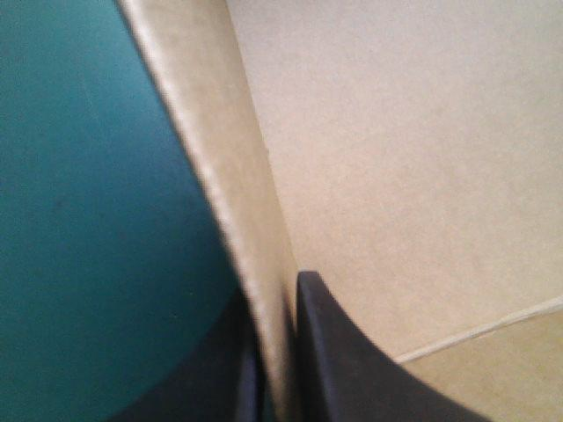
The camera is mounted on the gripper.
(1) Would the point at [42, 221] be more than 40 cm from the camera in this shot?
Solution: no
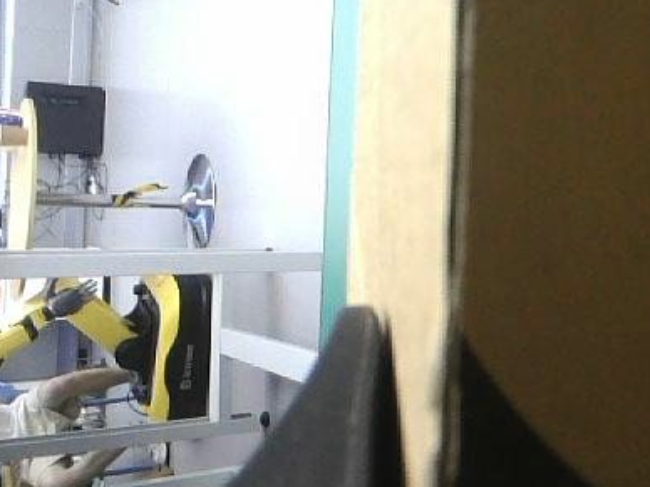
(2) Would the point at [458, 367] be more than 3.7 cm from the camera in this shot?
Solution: yes
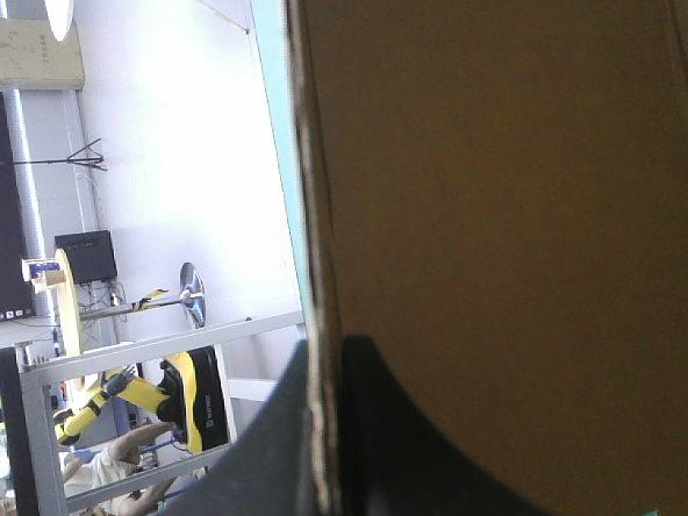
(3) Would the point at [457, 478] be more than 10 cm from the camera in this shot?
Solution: no
